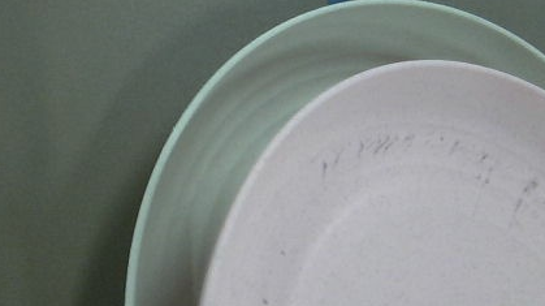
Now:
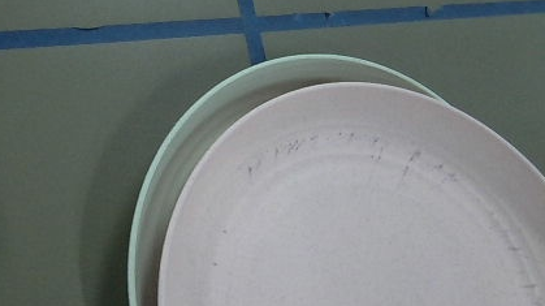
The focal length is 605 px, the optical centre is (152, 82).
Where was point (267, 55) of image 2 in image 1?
out of view
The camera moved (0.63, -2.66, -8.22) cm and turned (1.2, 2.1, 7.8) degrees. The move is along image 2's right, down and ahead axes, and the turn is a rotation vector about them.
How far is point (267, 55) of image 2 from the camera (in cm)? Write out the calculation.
Same point in image 1: out of view, so can't triangulate
Depth by eye ≈ 36.8 cm
